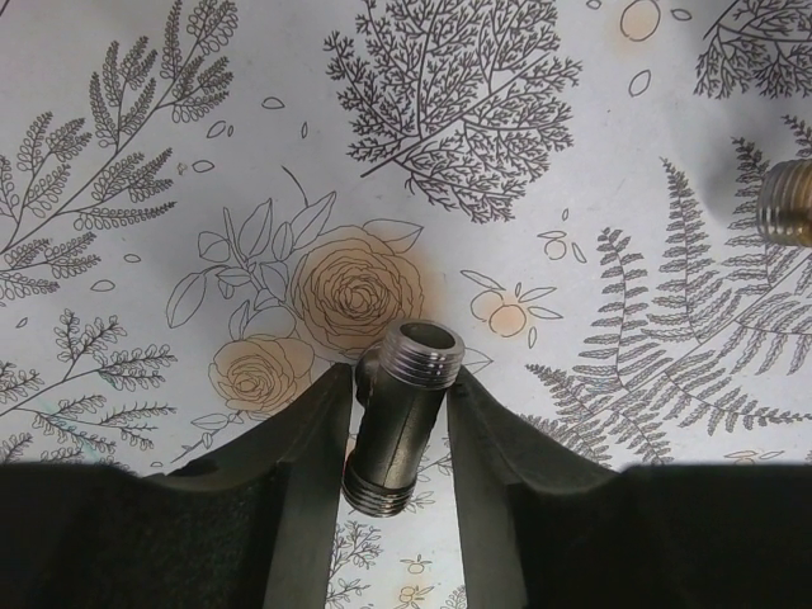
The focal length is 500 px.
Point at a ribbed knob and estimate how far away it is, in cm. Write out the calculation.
Pixel: (784, 197)
Edge pixels: (784, 163), (784, 244)
Span in pixels = 244 - 163 = 81 px
Physical span ≈ 2.0 cm
Distance from the camera = focal length · physical span / span in pixels = 500 · 2.0 / 81 = 12.3 cm
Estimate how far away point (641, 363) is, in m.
0.150
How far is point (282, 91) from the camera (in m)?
0.120
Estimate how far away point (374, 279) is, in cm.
13.9
